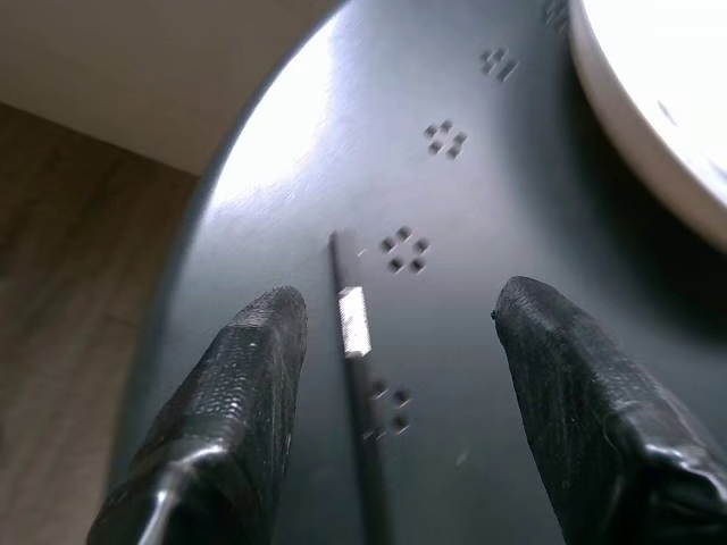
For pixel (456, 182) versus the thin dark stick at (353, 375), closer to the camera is the thin dark stick at (353, 375).
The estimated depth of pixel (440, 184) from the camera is 16.4 cm.
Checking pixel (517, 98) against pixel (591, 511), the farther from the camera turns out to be pixel (517, 98).
